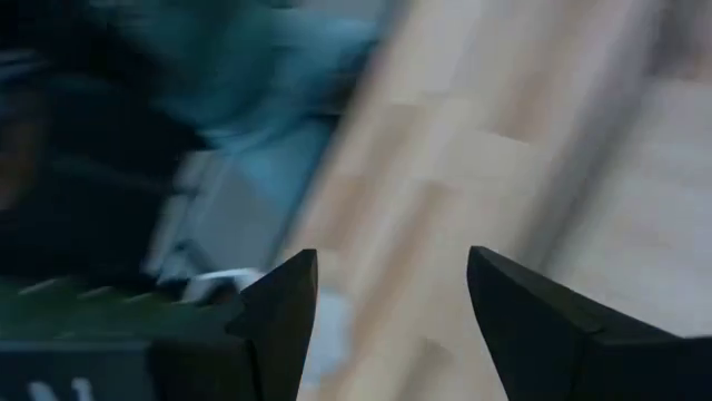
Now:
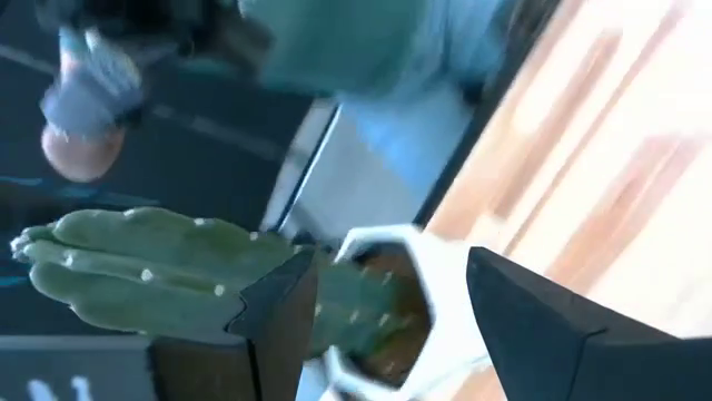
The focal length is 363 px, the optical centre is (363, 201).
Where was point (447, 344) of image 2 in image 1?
hidden
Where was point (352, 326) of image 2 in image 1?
hidden
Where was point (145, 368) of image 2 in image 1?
on the gripper
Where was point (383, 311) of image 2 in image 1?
hidden
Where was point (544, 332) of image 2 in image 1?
on the gripper
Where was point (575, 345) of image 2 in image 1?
on the gripper
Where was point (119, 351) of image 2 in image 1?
on the gripper
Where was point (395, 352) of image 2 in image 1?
hidden
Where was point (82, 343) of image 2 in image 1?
on the gripper
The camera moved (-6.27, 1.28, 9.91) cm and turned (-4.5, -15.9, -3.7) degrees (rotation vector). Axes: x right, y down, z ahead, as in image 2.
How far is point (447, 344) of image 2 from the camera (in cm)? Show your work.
Match in image 1: hidden, so can't triangulate
Depth: about 25.3 cm
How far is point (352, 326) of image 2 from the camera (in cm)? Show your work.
Match in image 1: hidden, so can't triangulate
Depth: about 24.4 cm
